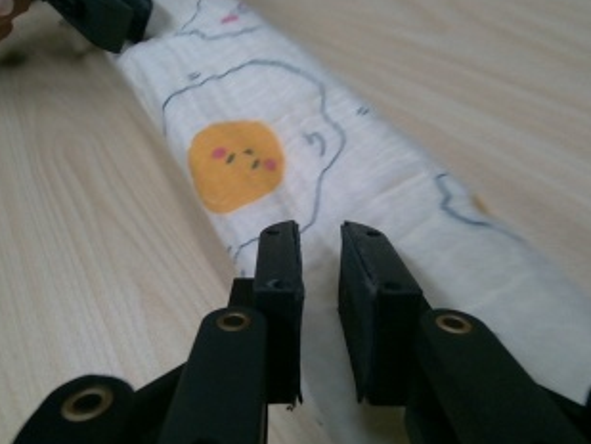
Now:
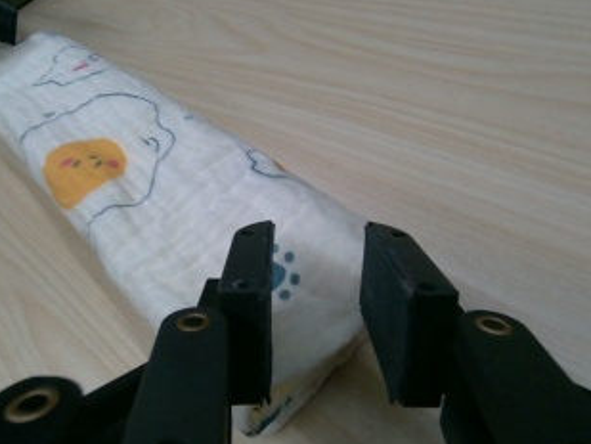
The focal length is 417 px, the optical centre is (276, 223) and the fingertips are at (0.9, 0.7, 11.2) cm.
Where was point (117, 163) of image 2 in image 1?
[274, 165]
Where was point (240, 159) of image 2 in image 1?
[427, 188]
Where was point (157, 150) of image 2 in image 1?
[322, 154]
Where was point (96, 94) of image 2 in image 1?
[249, 59]
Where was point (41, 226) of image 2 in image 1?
[163, 200]
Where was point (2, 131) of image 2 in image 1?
[137, 84]
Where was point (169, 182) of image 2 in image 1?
[336, 207]
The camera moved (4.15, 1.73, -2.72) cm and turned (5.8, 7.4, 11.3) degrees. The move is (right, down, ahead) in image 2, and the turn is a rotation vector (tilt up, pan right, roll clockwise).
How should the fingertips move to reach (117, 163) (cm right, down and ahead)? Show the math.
Match in image 1: (274, 165)
Lens distortion: small
Corrected for the turn = (274, 165) rotated by (-5.8, -7.4, -11.3) degrees = (213, 214)
Parallax in x = 213 - 117 = 96 px
Pixels from centre = 213 - 276 = -63 px
Depth = (focal length × move right - pixels from centre × move ahead) / parallax = (417 × 4.15 - (-63) × (-2.72)) / 96 = (1730.55 - 171.36) / 96 = 1559.19 / 96 = 16.2 cm
Right of the camera = (x - centre x) × depth / focal length = (117 - 276) × 16.2 / 417 = -6.2 cm
Down from the camera = (y - centre y) × depth / focal length = (163 - 223) × 16.2 / 417 = -2.3 cm
From the fingertips = (right, down, depth) - fingertips = (-6.2, -2.3, 16.2) - (0.9, 0.7, 11.2) = (-7.1, -3.0, 5.0) cm
If I closed now, would that point be between the fingertips? no
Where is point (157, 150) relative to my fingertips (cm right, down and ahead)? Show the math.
Match in image 1: (322, 154)
Lens distortion: small
Corrected for the turn = (322, 154) rotated by (-5.8, -7.4, -11.3) degrees = (258, 195)
Parallax in x = 258 - 157 = 101 px
Pixels from centre = 258 - 276 = -18 px
Depth = (focal length × move right - pixels from centre × move ahead) / parallax = (417 × 4.15 - (-18) × (-2.72)) / 101 = (1730.55 - 48.96) / 101 = 1681.59 / 101 = 16.6 cm
Right of the camera = (x - centre x) × depth / focal length = (157 - 276) × 16.6 / 417 = -4.7 cm
Down from the camera = (y - centre y) × depth / focal length = (150 - 223) × 16.6 / 417 = -2.9 cm
From the fingertips = (right, down, depth) - fingertips = (-4.7, -2.9, 16.6) - (0.9, 0.7, 11.2) = (-5.6, -3.6, 5.4) cm
If I closed now, would that point be between the fingertips? no
